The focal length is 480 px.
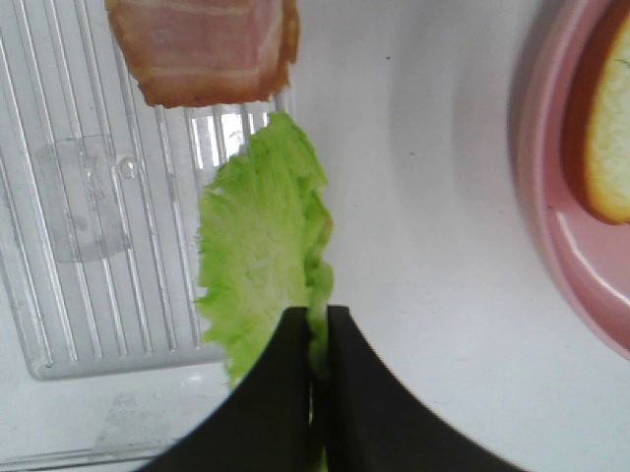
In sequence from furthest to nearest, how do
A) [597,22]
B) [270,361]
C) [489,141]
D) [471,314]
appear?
[471,314], [489,141], [597,22], [270,361]

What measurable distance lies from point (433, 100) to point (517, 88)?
1.32 inches

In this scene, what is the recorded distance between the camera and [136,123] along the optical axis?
193 mm

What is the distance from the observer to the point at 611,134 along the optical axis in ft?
0.587

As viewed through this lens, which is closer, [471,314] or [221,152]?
[221,152]

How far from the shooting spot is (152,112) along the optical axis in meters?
0.192

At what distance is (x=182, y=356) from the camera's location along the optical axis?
222 millimetres

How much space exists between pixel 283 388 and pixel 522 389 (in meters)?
0.196

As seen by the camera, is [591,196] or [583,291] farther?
[583,291]

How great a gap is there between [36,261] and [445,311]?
17.9 cm

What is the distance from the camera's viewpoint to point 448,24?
0.187m

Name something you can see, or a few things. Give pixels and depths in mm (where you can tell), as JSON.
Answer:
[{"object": "lettuce", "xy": [267, 236]}, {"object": "bacon strip", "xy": [201, 49], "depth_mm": 179}]

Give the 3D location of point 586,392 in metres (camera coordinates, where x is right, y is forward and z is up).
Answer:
(0.133, 0.239, -0.087)

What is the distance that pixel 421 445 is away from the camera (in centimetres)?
6.4

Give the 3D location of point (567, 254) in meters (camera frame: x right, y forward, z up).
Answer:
(0.108, 0.208, -0.017)

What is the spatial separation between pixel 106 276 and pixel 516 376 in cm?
19.4

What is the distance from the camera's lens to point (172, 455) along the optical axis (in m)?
0.062

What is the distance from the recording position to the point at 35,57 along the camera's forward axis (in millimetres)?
184
